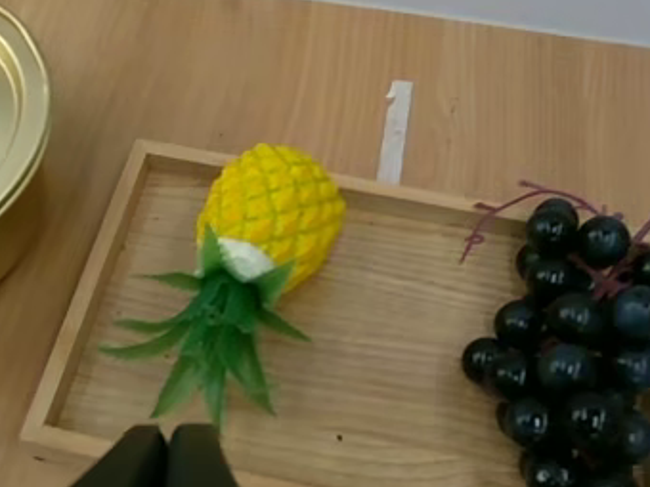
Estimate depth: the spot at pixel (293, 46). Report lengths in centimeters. 44.6 cm
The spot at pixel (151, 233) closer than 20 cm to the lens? No
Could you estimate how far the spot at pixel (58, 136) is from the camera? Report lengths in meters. 0.399 m
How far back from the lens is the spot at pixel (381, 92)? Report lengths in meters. 0.431 m
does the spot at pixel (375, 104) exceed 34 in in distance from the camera No
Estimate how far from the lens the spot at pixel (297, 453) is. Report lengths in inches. 12.2 in
